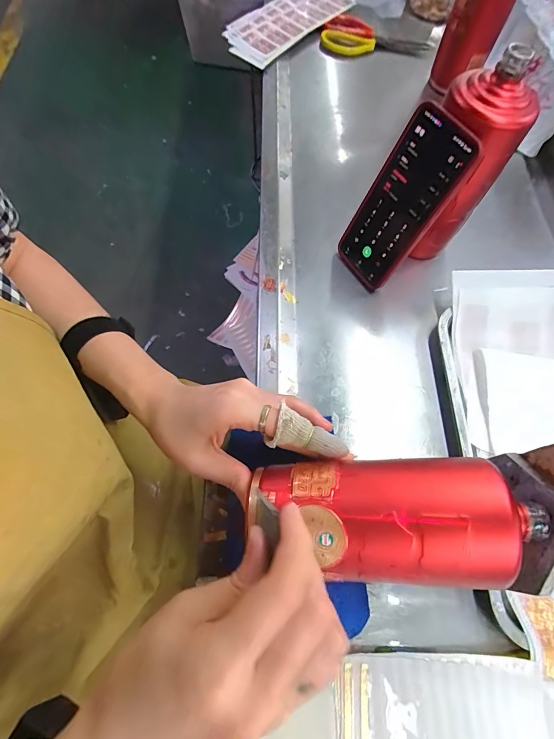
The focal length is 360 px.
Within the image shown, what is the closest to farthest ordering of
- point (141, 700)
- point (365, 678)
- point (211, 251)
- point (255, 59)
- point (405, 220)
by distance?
point (141, 700), point (365, 678), point (405, 220), point (255, 59), point (211, 251)

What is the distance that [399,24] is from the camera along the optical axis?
77.7 centimetres

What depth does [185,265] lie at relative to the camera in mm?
1414

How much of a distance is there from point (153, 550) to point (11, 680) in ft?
0.437

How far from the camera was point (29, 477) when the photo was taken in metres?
0.178

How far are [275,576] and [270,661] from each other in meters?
0.032

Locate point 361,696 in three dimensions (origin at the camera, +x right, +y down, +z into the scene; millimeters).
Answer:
(67, 263, 262)

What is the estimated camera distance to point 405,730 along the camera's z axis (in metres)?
0.256

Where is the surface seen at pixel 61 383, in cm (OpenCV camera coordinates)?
(-13.2, 1.0, 22.1)

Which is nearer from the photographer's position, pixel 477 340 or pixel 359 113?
pixel 477 340

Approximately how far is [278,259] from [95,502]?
0.335 m

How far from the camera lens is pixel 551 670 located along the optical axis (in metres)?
0.268

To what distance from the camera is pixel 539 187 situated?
23.39 inches

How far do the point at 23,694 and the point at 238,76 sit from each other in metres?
2.057

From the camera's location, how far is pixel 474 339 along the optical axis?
42.3 cm

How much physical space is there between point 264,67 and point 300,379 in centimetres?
58.2

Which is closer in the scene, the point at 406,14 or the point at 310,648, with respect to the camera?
the point at 310,648

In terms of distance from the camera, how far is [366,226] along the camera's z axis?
0.431 metres

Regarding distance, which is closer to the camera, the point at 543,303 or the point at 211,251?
the point at 543,303

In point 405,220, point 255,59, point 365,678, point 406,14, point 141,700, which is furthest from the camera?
point 406,14

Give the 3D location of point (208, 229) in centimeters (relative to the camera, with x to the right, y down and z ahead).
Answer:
(-26.7, -53.8, 144.8)

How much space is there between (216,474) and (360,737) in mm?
236

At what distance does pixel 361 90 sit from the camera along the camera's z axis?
2.594 ft
